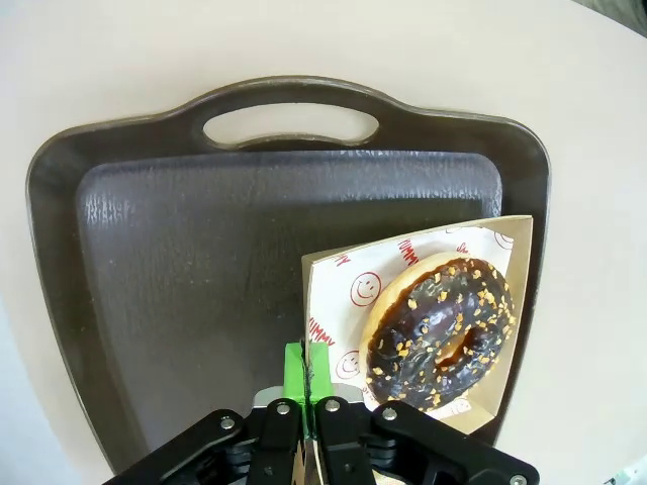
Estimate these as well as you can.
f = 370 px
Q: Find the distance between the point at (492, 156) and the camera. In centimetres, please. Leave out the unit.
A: 19.2
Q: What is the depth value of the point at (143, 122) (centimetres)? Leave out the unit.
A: 15.1
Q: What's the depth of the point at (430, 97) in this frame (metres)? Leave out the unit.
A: 0.185
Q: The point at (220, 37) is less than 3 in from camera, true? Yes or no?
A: No
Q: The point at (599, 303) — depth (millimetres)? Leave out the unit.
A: 241
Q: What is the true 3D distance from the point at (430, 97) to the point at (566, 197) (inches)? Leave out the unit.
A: 4.8
